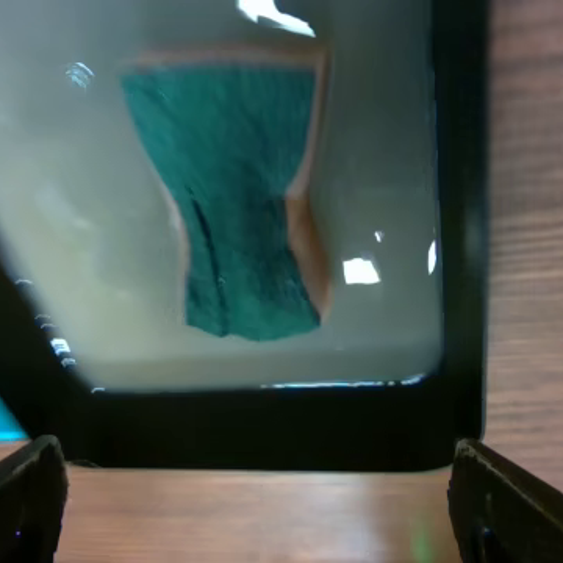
1. Ignoring left-right and up-down, how far ahead of the fingers along the approach axis is the sponge @ column 222, row 103? Round it.
Around 7 centimeters forward.
2. Would the jaws have to travel up or down in the wrist-cam image to be aimed directly at the sponge @ column 222, row 103?
The answer is up.
3. L/R offset to the sponge @ column 222, row 103 from the tips? Round it.
Best guess: 1 centimeter to the left.
